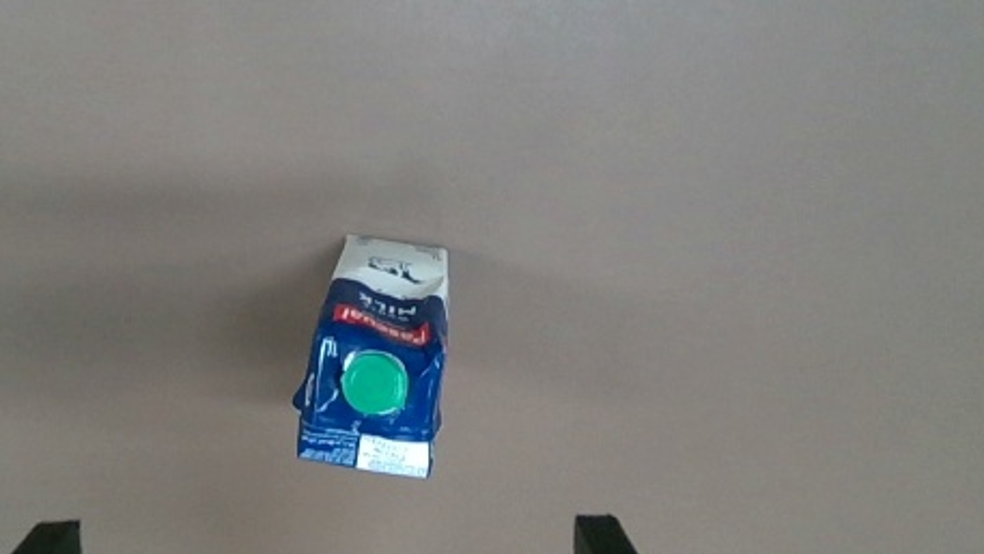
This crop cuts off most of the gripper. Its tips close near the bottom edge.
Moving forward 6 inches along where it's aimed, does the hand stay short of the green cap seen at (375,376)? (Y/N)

Y

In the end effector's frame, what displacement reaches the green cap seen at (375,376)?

right: 0.4 inches, down: 1.8 inches, forward: 10.2 inches

